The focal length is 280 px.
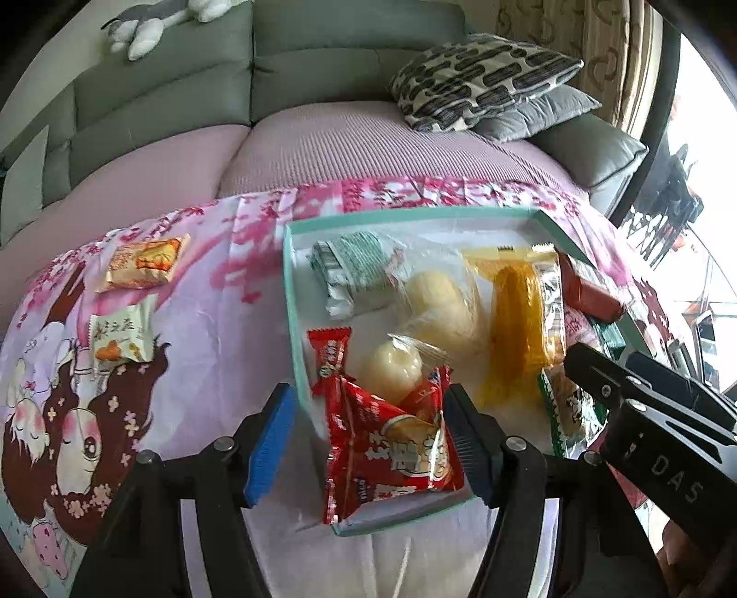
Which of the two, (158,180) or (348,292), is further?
(158,180)

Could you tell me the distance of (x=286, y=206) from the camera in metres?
0.298

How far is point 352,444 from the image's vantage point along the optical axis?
0.374 feet

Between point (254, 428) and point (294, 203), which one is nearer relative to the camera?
point (254, 428)

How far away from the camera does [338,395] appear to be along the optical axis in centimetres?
12.2

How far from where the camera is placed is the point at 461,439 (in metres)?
0.090

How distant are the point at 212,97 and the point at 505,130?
0.835m

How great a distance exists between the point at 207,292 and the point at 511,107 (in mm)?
625

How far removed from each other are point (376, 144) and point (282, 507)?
19.32 inches

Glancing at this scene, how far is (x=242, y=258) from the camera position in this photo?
0.244 m

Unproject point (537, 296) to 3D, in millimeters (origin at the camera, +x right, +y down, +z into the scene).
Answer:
(100, -12, 145)

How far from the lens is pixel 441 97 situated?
1.368ft

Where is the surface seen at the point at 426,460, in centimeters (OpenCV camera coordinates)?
(2.4, 5.9, 10.4)

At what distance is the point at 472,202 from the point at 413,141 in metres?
0.195

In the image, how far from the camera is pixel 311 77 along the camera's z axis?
2.024 feet

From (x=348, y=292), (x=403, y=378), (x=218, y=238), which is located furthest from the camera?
(x=218, y=238)

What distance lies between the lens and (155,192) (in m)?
0.366

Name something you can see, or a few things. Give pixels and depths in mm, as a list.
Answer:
- shallow teal box (289, 295): 184 mm
- red cracker packet (392, 453): 108 mm
